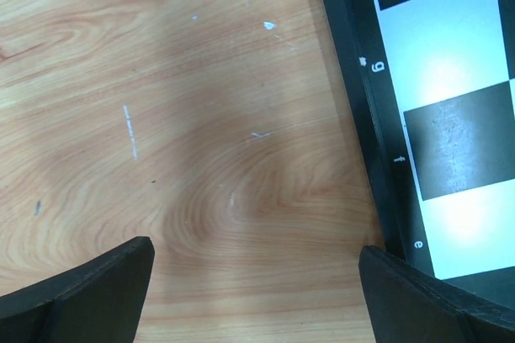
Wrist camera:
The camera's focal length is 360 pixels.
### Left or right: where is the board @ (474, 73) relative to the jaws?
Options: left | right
right

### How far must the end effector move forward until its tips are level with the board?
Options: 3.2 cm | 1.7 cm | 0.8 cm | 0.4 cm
3.2 cm

